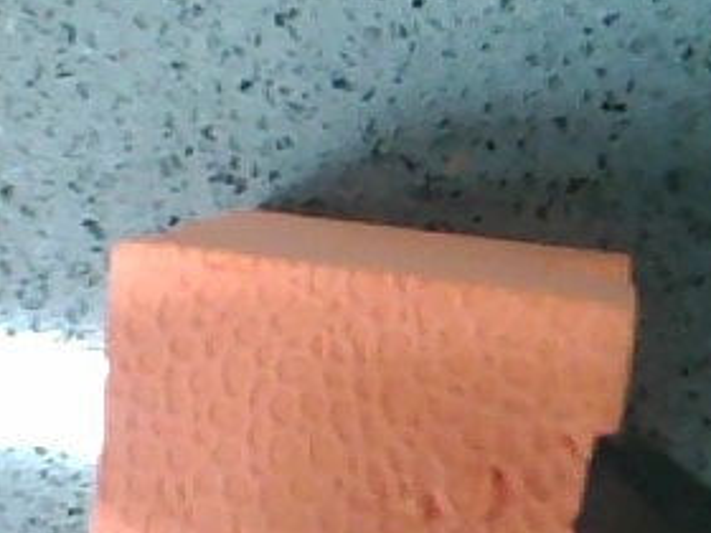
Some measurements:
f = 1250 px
Camera distance of point (420,148)?
1: 200 mm
2: 371 mm
3: 690 mm
Answer: 1
Camera distance of point (278,211)?
1: 205 mm
2: 362 mm
Answer: 1
Camera distance of point (308,277)?
1: 71 mm
2: 35 mm
3: 142 mm
Answer: 3
Camera distance of point (435,280)?
1: 197 mm
2: 98 mm
3: 139 mm
Answer: 3
Camera distance of point (379,468)?
1: 252 mm
2: 142 mm
Answer: 2
Camera distance of point (179,394)?
1: 81 mm
2: 146 mm
3: 25 mm
4: 45 mm
Answer: 2
